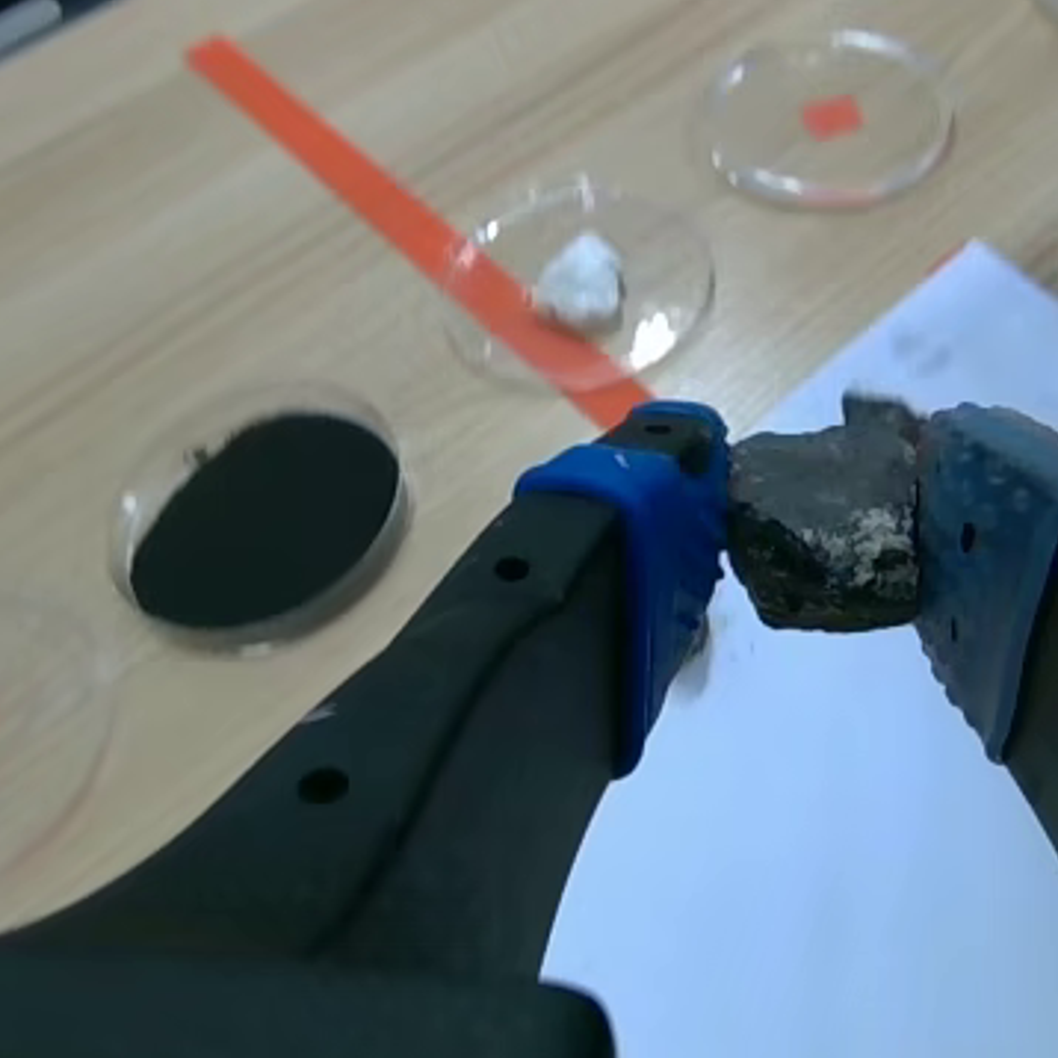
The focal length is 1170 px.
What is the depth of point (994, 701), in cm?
12.4
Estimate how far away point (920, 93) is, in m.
0.428
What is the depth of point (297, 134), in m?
0.446
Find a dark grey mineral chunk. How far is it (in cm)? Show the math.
Location: (823, 527)
Edges: (730, 507), (913, 516)
Apparent span = √((913 - 730)² + (516 - 507)²) = 183 px
Real span ≈ 2.3 cm
Distance = focal length · real span / apparent span = 1170 · 2.3 / 183 = 14.7 cm
